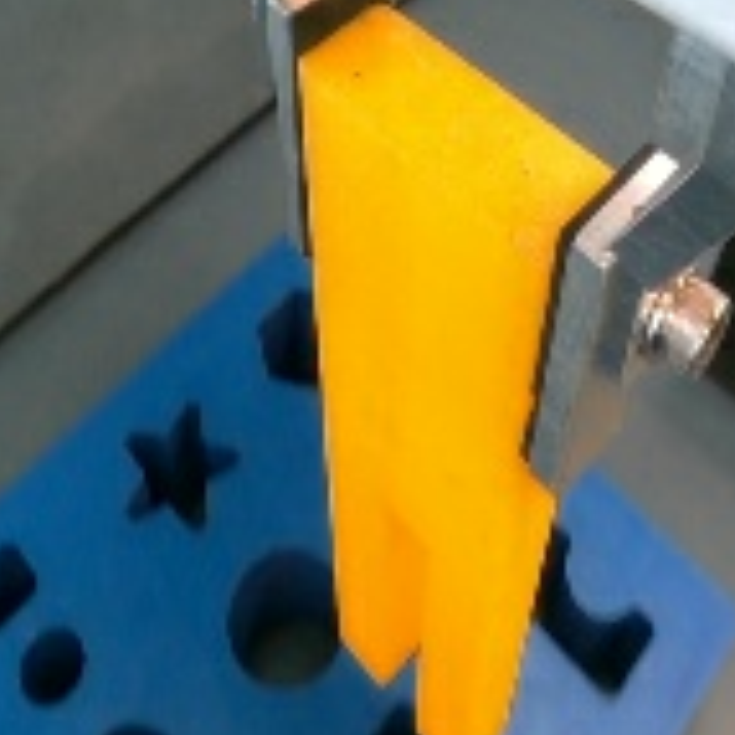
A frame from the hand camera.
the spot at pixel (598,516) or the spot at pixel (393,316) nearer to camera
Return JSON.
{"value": "spot at pixel (393,316)"}

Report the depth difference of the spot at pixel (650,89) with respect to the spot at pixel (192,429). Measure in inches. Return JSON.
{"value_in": 6.7}

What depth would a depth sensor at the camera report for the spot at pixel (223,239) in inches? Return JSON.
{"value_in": 17.4}

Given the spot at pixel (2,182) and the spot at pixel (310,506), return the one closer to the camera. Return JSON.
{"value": "spot at pixel (310,506)"}

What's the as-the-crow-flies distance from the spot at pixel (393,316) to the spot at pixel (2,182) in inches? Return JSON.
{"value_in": 12.6}

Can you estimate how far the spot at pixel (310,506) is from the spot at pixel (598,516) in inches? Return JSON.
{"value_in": 4.4}

